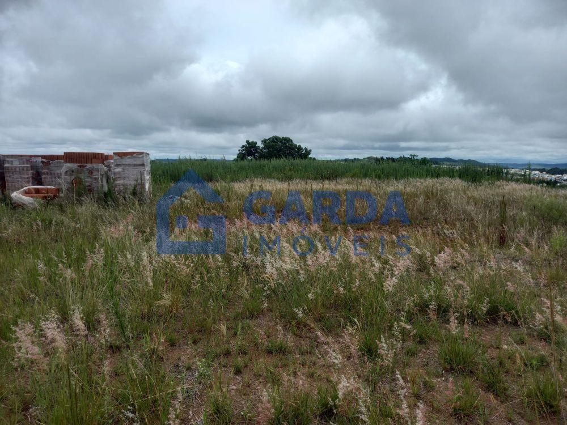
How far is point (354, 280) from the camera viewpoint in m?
3.40

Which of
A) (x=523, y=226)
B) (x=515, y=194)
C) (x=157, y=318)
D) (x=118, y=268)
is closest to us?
(x=157, y=318)

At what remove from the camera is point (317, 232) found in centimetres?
529

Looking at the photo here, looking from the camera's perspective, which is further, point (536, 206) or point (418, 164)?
point (418, 164)

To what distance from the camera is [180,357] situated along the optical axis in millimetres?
2443

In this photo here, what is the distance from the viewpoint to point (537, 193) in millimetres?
8727

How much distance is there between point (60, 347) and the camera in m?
1.74

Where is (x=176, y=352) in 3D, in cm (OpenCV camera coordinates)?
(-84, 110, 252)

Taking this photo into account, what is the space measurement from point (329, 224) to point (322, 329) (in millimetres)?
3951

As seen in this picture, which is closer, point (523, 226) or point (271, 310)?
point (271, 310)

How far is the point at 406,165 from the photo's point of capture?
18.9 meters

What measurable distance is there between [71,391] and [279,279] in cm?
198

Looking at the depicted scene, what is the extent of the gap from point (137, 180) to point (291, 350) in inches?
279

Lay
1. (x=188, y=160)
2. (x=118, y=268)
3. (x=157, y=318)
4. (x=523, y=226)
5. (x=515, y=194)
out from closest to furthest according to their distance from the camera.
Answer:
(x=157, y=318), (x=118, y=268), (x=523, y=226), (x=515, y=194), (x=188, y=160)

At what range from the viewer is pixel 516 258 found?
459 cm

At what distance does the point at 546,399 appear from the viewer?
6.27 ft

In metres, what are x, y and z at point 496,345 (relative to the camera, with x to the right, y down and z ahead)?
(1.71, 1.07, 2.56)

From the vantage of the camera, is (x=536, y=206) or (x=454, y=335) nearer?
(x=454, y=335)

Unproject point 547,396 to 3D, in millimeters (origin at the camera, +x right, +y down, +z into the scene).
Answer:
(1586, 1109, 1923)

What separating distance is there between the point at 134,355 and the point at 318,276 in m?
1.86

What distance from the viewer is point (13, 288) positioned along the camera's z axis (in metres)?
3.36

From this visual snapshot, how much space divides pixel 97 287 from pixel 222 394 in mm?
2044

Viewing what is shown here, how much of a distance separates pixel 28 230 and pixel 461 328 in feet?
21.2
